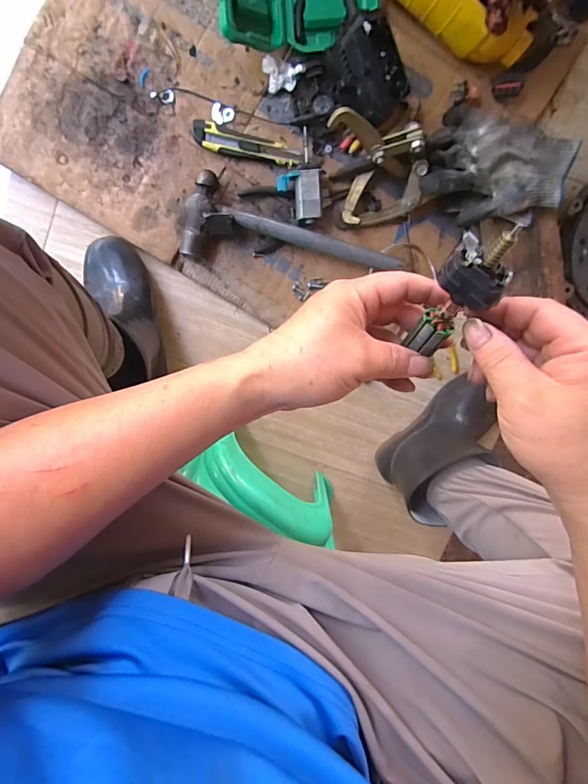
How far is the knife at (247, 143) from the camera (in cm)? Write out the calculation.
Opposite edges: (190, 130), (302, 164)
Real size parallel to the image plane: about 17.1 cm
Apparent size = sqrt((302 - 190)^2 + (164 - 130)^2) = 117 px
Focal length: about 430 px
Distance from the camera = focal length * real size / apparent size = 430 * 17.1 / 117 = 62.8 cm
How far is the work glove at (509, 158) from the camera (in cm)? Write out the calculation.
Opposite edges: (425, 147), (563, 194)
Real size parallel to the image plane: about 20.3 cm
Apparent size = sqrt((563 - 425)^2 + (194 - 147)^2) = 146 px
Distance from the camera = focal length * real size / apparent size = 430 * 20.3 / 146 = 59.8 cm
